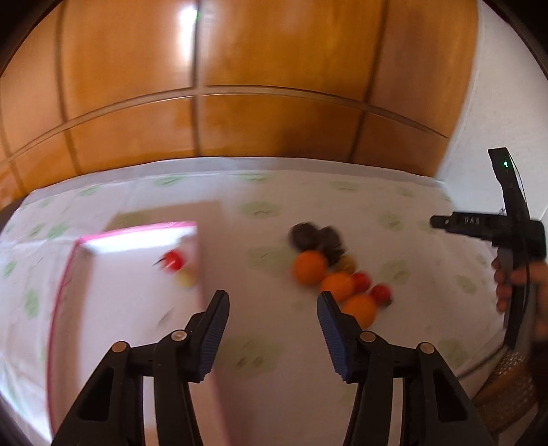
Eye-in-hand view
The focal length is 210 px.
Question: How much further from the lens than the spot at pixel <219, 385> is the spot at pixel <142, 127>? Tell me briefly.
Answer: By about 8.2 in.

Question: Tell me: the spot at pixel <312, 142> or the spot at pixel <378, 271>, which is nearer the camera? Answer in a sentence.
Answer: It's the spot at pixel <378, 271>.

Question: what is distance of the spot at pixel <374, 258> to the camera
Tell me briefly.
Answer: About 11.0 in.

